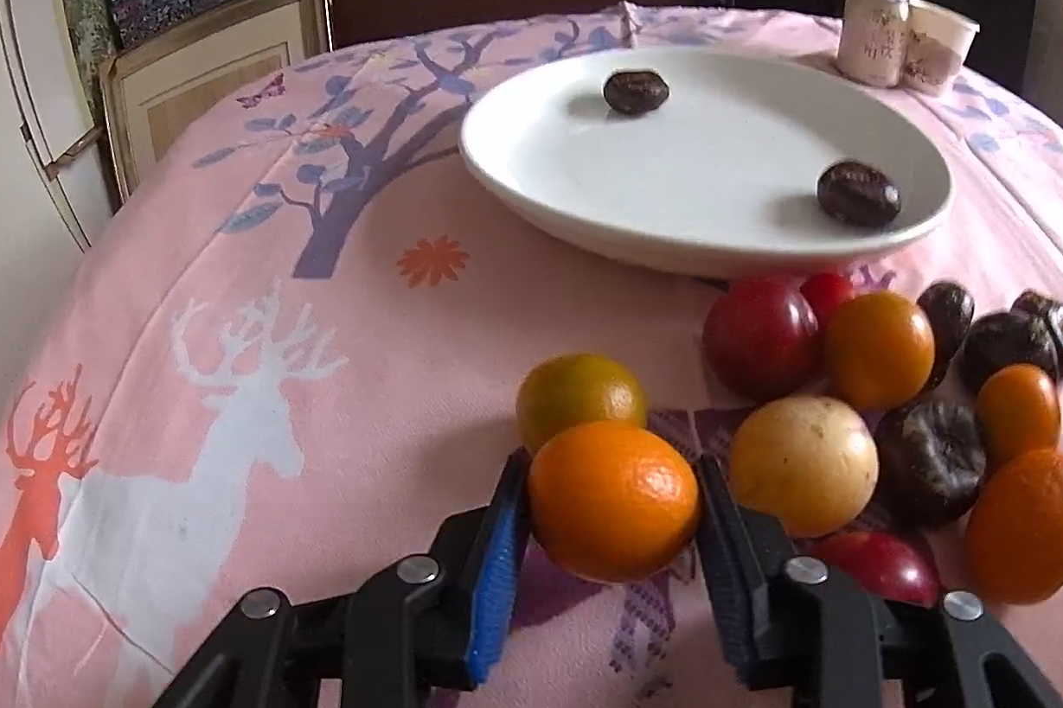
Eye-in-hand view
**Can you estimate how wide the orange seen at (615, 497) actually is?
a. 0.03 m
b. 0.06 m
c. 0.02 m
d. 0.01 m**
a.

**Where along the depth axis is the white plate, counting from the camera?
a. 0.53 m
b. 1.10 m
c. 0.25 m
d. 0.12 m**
c.

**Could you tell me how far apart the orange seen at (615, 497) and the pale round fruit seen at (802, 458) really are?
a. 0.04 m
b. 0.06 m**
b.

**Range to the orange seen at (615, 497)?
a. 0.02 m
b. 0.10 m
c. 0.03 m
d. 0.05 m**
b.

